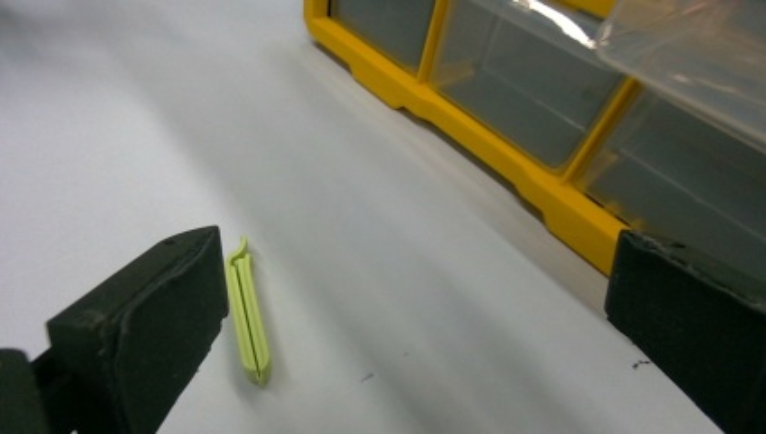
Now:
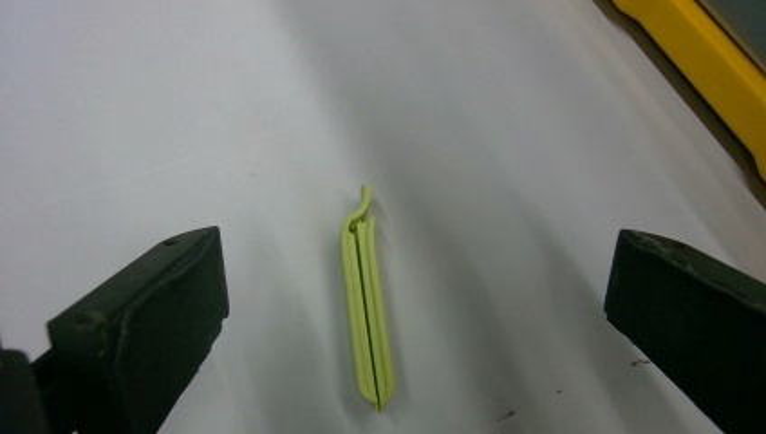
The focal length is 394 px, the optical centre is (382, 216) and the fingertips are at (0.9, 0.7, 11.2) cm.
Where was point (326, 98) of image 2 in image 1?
[215, 191]
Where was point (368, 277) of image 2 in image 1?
[246, 290]
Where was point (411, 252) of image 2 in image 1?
[283, 278]
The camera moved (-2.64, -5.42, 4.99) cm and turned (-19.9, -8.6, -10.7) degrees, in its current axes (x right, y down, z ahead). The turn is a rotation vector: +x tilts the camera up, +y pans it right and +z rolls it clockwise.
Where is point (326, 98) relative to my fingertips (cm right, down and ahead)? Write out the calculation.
Match in image 1: (215, 191)
Lens distortion: small
With the camera's turn undone = (215, 191) rotated by (19.9, 8.6, 10.7) degrees = (289, 22)
Parallax in y = 22 - 98 = -76 px
Pixels from centre = 22 - 216 = -194 px
Depth = (focal length × move down - pixels from centre × move ahead) / parallax = (394 × (-5.42) - (-194) × 4.99) / (-76) = (-2135.48 - (-968.06)) / (-76) = -1167.42 / (-76) = 15.4 cm
Right of the camera = (x - centre x) × depth / focal length = (326 - 382) × 15.4 / 394 = -2.2 cm
Down from the camera = (y - centre y) × depth / focal length = (98 - 216) × 15.4 / 394 = -4.6 cm
From the fingertips = (right, down, depth) - fingertips = (-2.2, -4.6, 15.4) - (0.9, 0.7, 11.2) = (-3.1, -5.3, 4.2) cm
Would closing now pinch that exact spot? no
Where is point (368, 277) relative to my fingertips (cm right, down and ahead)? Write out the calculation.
Match in image 1: (246, 290)
Lens distortion: small
With the camera's turn undone = (246, 290) rotated by (19.9, 8.6, 10.7) degrees = (311, 132)
Parallax in y = 132 - 277 = -145 px
Pixels from centre = 132 - 216 = -84 px
Depth = (focal length × move down - pixels from centre × move ahead) / parallax = (394 × (-5.42) - (-84) × 4.99) / (-145) = (-2135.48 - (-419.16)) / (-145) = -1716.32 / (-145) = 11.8 cm
Right of the camera = (x - centre x) × depth / focal length = (368 - 382) × 11.8 / 394 = -0.4 cm
Down from the camera = (y - centre y) × depth / focal length = (277 - 216) × 11.8 / 394 = 1.8 cm
From the fingertips = (right, down, depth) - fingertips = (-0.4, 1.8, 11.8) - (0.9, 0.7, 11.2) = (-1.3, 1.1, 0.6) cm
Would closing now pinch that exact spot? maybe
